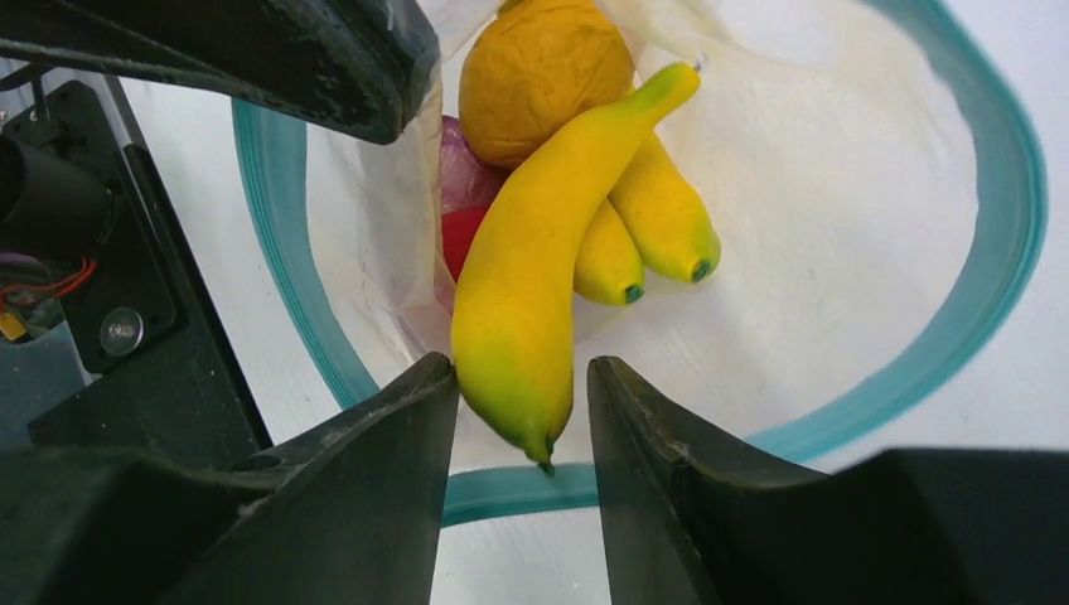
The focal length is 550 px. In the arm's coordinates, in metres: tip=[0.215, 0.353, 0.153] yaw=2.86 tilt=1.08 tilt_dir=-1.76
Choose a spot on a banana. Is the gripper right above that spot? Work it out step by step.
Banana: pixel (513, 353)
Spot straight below the gripper: (521, 366)
Gap right in the image ≈ 0.003 m
Gap up in the image ≈ 0.002 m
Image right, in the arm's axes = (cos(yaw), sin(yaw)) = (cos(2.86), sin(2.86)) = (-0.961, 0.278)
Image up, in the arm's axes = (-sin(yaw), cos(yaw)) = (-0.278, -0.961)
Move = gap right × image right + gap up × image up = 0.003 × (-0.961, 0.278) + 0.002 × (-0.278, -0.961) = (-0.003, -0.001) m
New position = tip + move = (0.215, 0.353) + (-0.003, -0.001) = (0.212, 0.352) m
Length of the move = √((-0.003)² + (-0.001)²) = 0.003 m
Lined up (within 0.02 m)? 0.003 < 0.02, so yes
